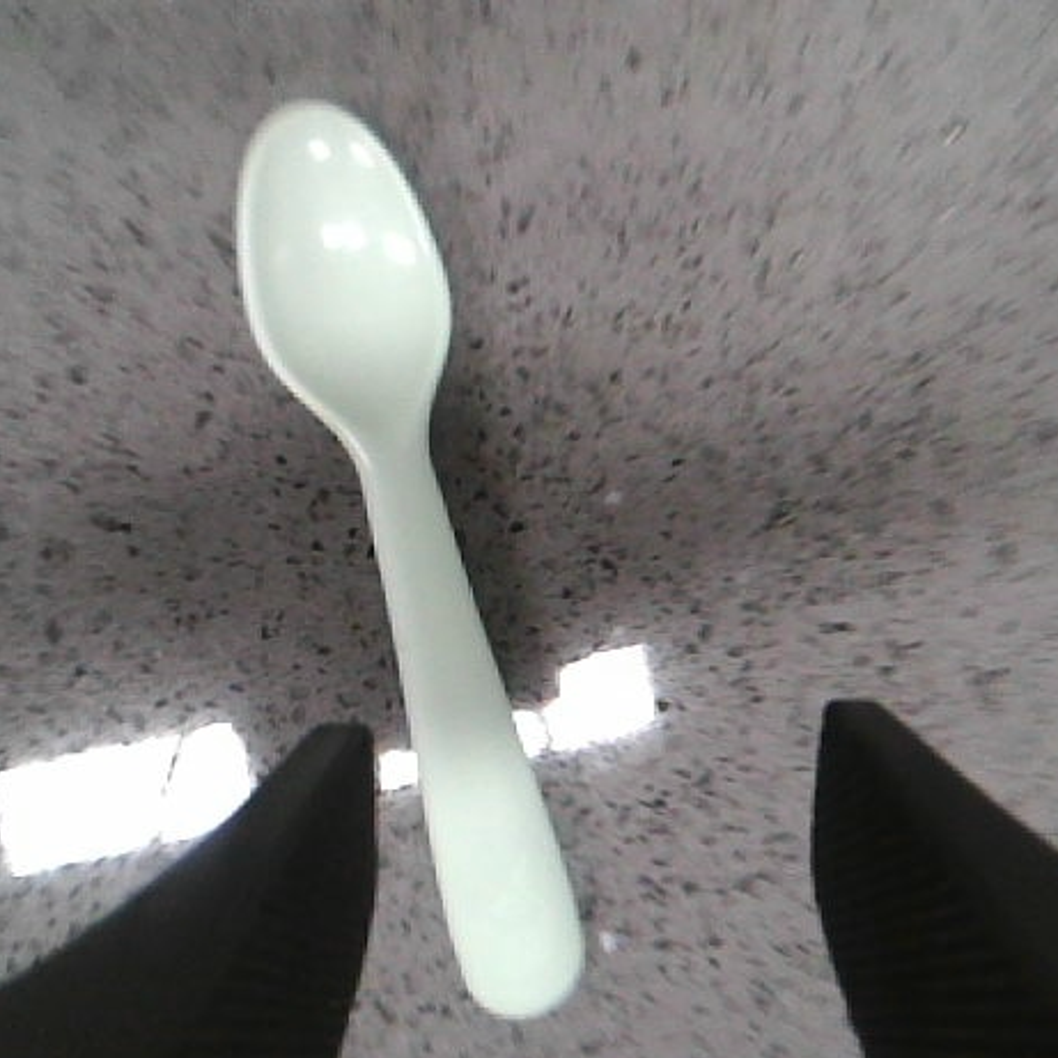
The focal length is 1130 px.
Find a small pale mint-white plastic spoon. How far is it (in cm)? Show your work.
Pixel: (345, 288)
Edges: (285, 108), (572, 987)
Span in pixels = √((572 - 285)² + (987 - 108)²) = 925 px
Real span ≈ 15.4 cm
Distance from the camera = focal length · real span / span in pixels = 1130 · 15.4 / 925 = 18.8 cm
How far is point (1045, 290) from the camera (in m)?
0.213
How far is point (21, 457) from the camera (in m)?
0.181
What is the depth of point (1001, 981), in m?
0.077
